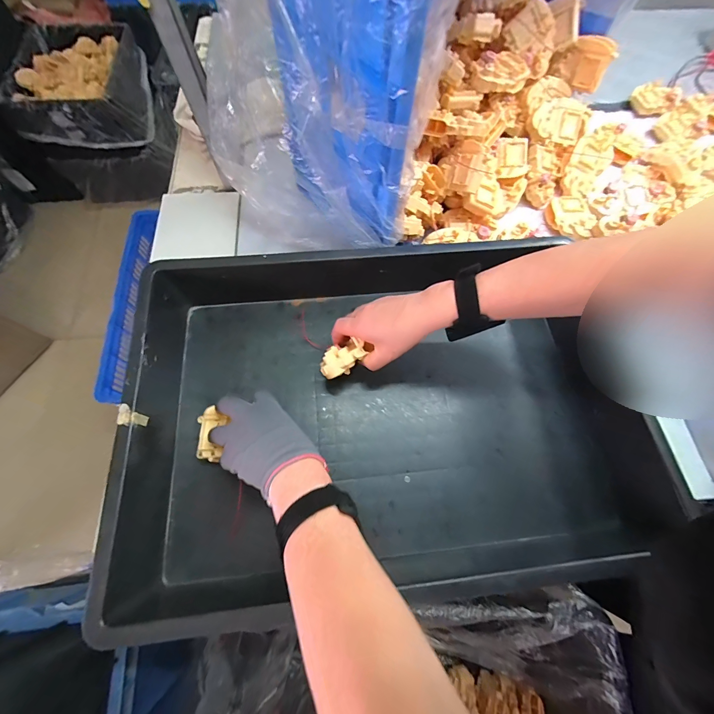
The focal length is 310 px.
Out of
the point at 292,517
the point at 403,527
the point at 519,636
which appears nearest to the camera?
the point at 292,517

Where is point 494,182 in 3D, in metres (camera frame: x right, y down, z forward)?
(0.238, -0.302, 0.542)

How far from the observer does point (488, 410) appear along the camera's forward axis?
1.494 feet

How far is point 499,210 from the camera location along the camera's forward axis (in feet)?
1.906

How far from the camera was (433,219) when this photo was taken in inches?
20.16

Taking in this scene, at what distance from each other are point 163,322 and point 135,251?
76.2 cm

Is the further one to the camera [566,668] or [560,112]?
[560,112]

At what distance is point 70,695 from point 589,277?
727 millimetres

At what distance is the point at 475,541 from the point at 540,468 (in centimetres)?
13.5

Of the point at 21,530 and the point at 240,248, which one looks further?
the point at 21,530

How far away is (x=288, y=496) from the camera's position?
0.870 feet

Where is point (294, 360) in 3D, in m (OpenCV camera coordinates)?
(-0.094, 0.005, 0.471)

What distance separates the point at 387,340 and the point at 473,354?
0.616 feet

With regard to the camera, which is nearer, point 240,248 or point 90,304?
point 240,248

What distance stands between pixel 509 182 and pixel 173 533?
2.445 feet

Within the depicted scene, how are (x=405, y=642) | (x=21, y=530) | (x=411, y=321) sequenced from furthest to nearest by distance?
1. (x=21, y=530)
2. (x=411, y=321)
3. (x=405, y=642)

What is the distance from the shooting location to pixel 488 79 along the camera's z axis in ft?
1.707

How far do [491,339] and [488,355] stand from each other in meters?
0.027

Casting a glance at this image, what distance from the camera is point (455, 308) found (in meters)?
0.331

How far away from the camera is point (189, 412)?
0.439 m

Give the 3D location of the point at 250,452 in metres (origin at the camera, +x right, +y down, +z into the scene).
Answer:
(-0.107, 0.095, 0.313)

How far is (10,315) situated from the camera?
1259 mm

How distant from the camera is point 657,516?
376 millimetres
